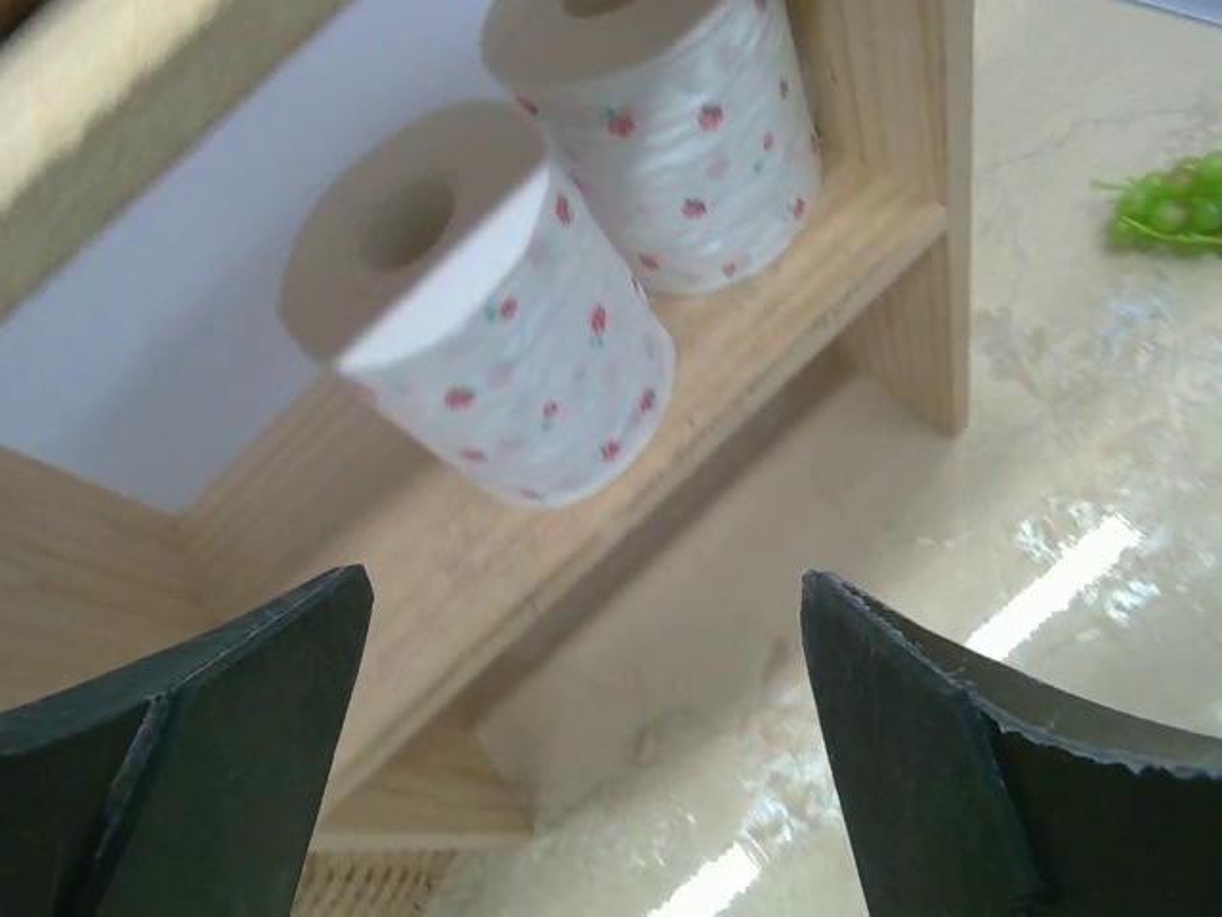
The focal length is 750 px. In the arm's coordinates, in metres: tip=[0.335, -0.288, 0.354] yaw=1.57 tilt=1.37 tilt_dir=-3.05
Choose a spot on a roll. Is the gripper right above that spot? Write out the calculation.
Roll: at (455, 281)
Where the gripper would land: (834, 774)
Gap right in the picture ≈ -0.050 m
Gap up in the picture ≈ 0.107 m
Picture right, in the arm's axes = (cos(yaw), sin(yaw)) = (cos(1.57), sin(1.57)) = (0.001, 1.000)
Picture up, in the arm's axes = (-sin(yaw), cos(yaw)) = (-1.000, 0.001)
Move = gap right * picture right + gap up * picture up = -0.050 * (0.001, 1.000) + 0.107 * (-1.000, 0.001) = (-0.107, -0.050) m
Target = tip + move = (0.335, -0.288) + (-0.107, -0.050) = (0.228, -0.338) m
Distance to move = sqrt((-0.107)^2 + (-0.050)^2) = 0.118 m
Lined up (within 0.02 m)? 0.118 >= 0.02, so no
